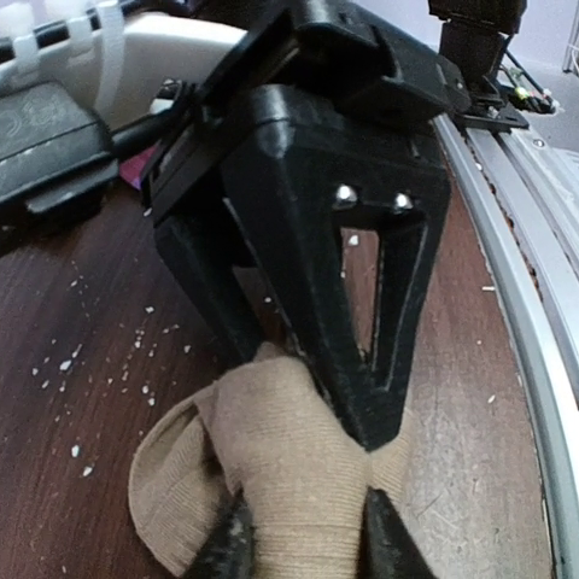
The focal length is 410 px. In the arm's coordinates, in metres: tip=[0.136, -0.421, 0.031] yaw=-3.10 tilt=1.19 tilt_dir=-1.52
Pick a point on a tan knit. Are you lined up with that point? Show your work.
Tan knit: pixel (293, 458)
Spot straight below the gripper: (307, 508)
Offset right in the image ≈ -0.002 m
Offset up in the image ≈ 0.006 m
Image right, in the arm's axes = (cos(yaw), sin(yaw)) = (cos(-3.10), sin(-3.10)) = (-0.999, -0.042)
Image up, in the arm's axes = (-sin(yaw), cos(yaw)) = (0.042, -0.999)
Move = offset right * image right + offset up * image up = -0.002 * (-0.999, -0.042) + 0.006 * (0.042, -0.999) = (0.002, -0.006) m
New position = tip + move = (0.136, -0.421) + (0.002, -0.006) = (0.138, -0.427) m
Distance to move = sqrt(0.002^2 + (-0.006)^2) = 0.006 m
Lined up (within 0.02 m)? 0.006 < 0.02, so yes
